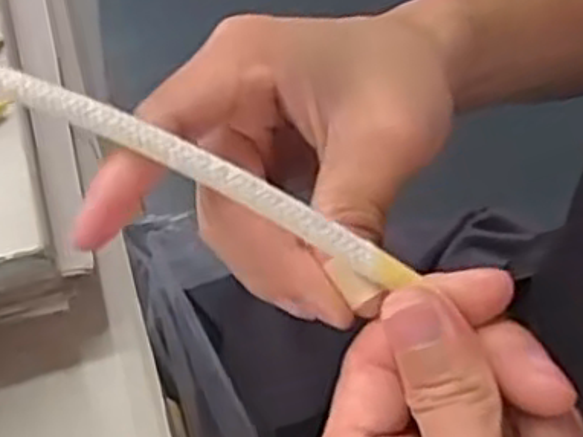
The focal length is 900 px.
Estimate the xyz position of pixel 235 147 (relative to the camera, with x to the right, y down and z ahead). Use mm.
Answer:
(-18, -23, 296)

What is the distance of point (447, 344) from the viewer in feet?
0.854

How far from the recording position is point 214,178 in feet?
0.848

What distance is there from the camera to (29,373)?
0.421m

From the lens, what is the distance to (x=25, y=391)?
0.418m

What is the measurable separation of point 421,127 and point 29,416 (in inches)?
9.10

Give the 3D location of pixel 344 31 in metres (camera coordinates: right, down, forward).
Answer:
(0.018, -0.063, 0.307)

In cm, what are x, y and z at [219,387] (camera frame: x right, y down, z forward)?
(-3.7, 8.2, 45.7)

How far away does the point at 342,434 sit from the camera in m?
0.266

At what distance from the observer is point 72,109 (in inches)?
10.02

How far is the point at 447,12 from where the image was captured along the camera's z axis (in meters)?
0.344

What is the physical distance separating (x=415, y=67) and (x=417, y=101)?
1.5 cm

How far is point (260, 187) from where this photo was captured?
10.27 inches

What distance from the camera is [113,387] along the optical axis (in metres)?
0.421
